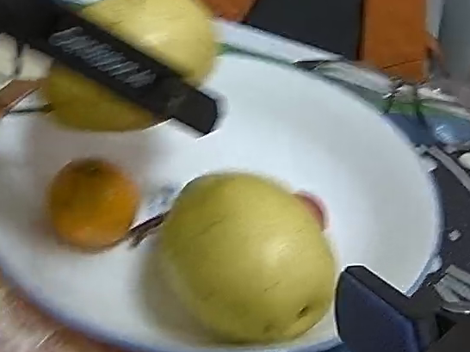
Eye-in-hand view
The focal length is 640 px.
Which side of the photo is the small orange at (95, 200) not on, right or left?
right
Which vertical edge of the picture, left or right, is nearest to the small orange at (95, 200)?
left
